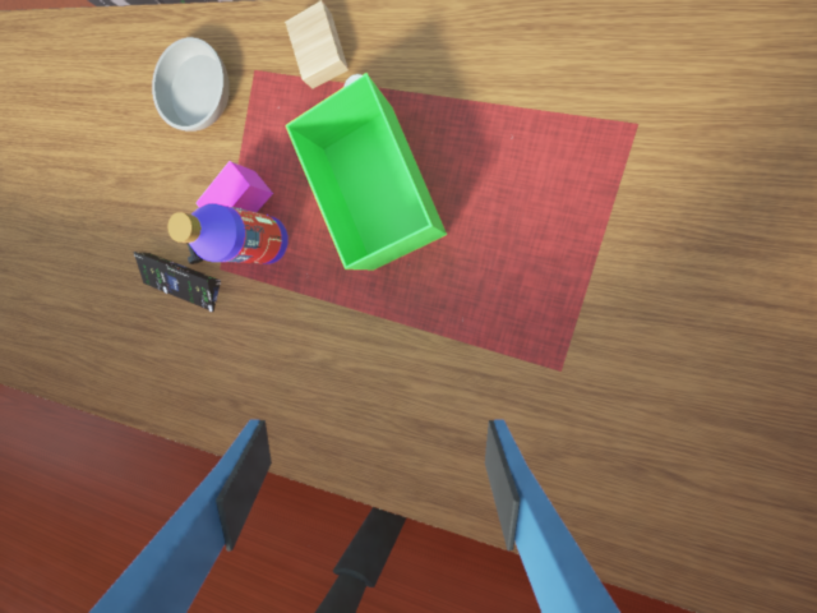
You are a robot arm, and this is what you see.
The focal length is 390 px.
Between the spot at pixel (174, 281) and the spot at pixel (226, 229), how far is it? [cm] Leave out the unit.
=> 21
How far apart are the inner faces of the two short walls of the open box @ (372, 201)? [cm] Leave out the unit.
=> 17
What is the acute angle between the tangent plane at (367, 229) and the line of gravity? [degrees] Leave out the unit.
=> 89
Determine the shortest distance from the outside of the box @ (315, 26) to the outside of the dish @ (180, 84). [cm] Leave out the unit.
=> 10
